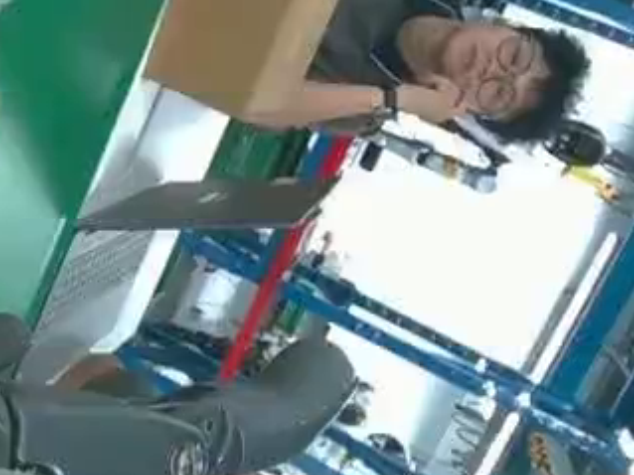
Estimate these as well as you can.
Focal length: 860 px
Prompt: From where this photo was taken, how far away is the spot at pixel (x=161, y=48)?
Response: 881 millimetres.

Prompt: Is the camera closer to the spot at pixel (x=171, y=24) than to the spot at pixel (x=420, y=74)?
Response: Yes.

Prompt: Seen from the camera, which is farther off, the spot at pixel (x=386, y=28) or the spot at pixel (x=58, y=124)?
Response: The spot at pixel (x=386, y=28).

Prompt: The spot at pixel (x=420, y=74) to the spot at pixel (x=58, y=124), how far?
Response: 929 millimetres.

